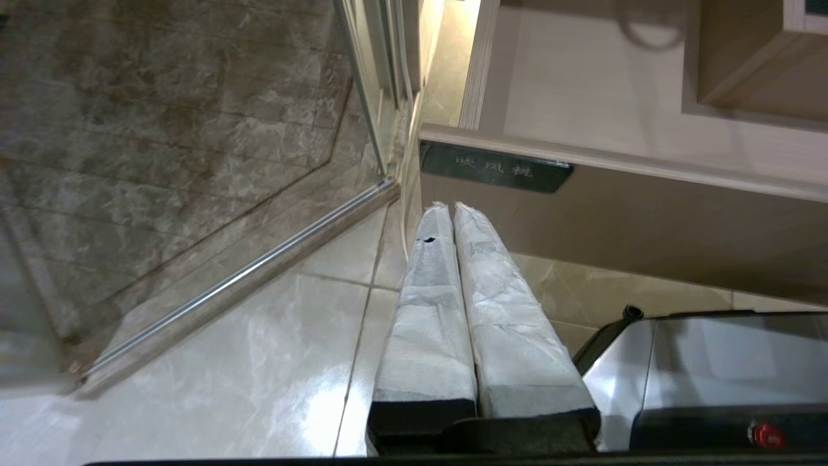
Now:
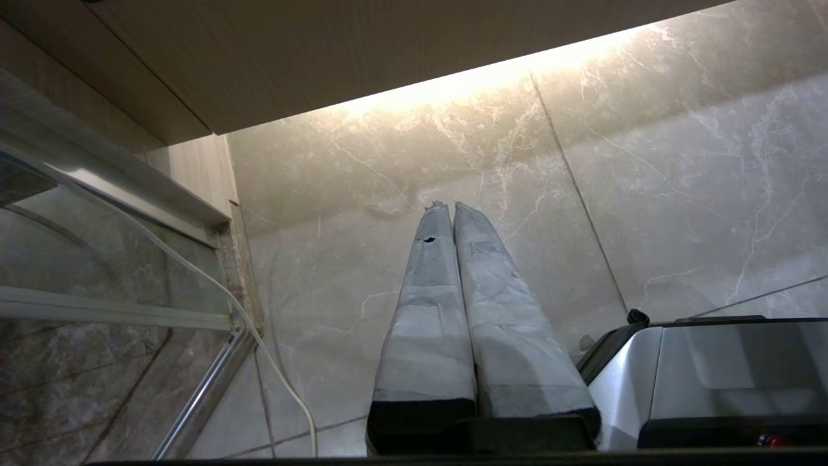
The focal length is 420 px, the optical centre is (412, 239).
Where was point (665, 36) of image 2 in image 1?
hidden
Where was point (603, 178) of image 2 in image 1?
hidden
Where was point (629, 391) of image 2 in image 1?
[624, 380]
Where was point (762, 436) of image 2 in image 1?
[752, 424]
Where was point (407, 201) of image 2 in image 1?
hidden
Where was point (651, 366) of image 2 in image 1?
[647, 354]
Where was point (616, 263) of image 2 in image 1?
hidden
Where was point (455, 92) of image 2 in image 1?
hidden
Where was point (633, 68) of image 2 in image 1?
hidden
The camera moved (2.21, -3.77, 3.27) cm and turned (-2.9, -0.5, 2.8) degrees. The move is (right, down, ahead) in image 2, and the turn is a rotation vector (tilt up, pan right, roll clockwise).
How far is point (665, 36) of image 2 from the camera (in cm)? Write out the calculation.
Same point in image 1: hidden, so can't triangulate
Estimated depth ≈ 77.8 cm
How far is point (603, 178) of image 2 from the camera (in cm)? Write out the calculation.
Same point in image 1: hidden, so can't triangulate
Estimated depth ≈ 71.4 cm
